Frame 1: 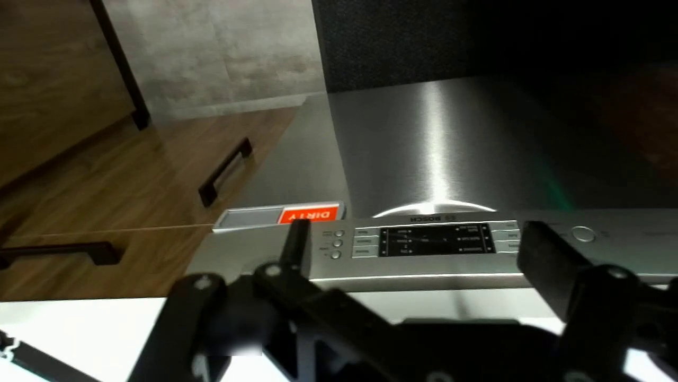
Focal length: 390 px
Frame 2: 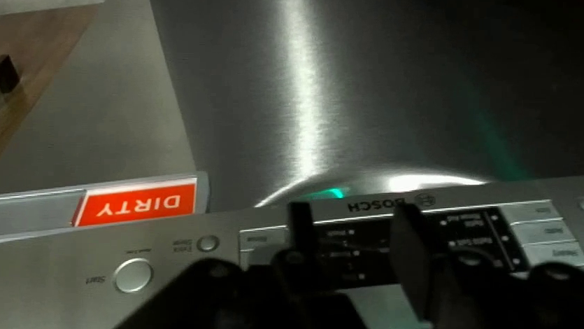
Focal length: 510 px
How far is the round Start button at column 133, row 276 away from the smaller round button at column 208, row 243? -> 4.5 centimetres
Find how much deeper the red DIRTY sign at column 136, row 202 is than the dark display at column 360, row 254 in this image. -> 5.7 centimetres
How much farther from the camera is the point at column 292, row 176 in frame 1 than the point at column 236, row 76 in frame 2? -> 13.2 centimetres
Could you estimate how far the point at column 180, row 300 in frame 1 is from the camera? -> 9.9 centimetres
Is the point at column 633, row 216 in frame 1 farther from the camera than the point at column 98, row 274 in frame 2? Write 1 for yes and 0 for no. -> 1
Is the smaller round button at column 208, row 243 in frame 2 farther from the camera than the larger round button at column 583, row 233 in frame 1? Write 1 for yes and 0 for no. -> 0
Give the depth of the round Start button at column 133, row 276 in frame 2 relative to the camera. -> 27.7 centimetres
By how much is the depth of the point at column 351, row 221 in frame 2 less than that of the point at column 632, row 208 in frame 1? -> 12.4 centimetres
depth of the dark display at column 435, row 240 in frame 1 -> 42.5 centimetres
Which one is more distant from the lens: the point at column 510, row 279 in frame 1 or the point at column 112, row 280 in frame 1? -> the point at column 112, row 280 in frame 1
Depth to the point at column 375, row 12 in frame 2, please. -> 65.1 centimetres
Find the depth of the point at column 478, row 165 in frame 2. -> 36.4 centimetres
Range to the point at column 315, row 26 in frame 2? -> 62.3 centimetres
